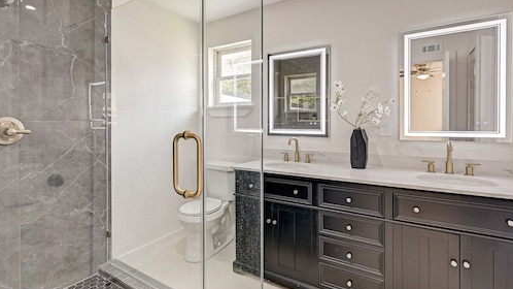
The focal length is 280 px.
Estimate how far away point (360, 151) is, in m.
2.070
